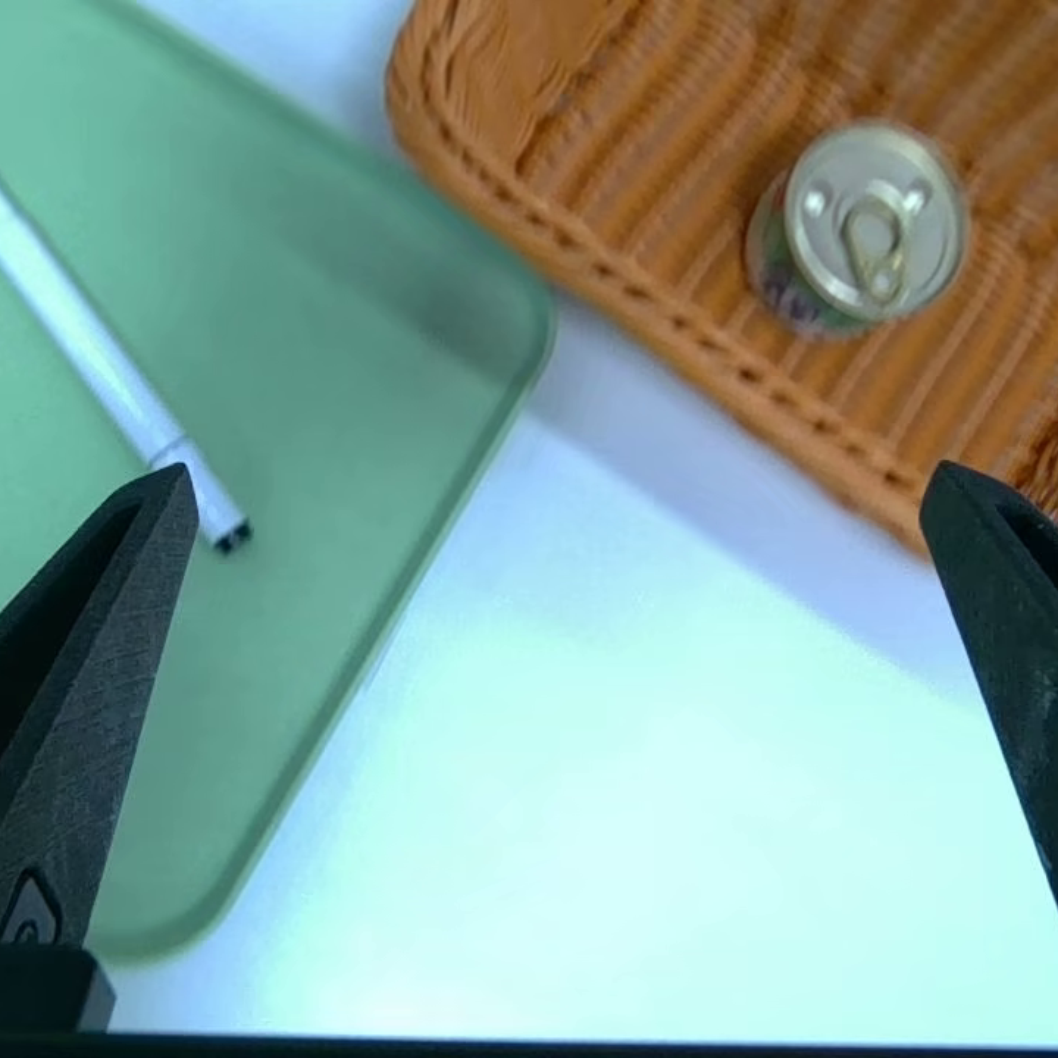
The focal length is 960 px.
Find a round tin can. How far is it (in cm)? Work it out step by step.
Position in the image: (860, 218)
Opposite edges: (779, 314), (939, 154)
Size in the image = sqrt((939 - 779)^2 + (314 - 154)^2) = 226 px
True size: about 7.3 cm
Depth = focal length * true size / size in the image = 960 * 7.3 / 226 = 31.0 cm
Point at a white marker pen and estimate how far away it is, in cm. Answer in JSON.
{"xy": [25, 259], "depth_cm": 29.8}
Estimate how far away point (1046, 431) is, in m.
0.365
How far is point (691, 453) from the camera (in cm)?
34.8
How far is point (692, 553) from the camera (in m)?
0.344
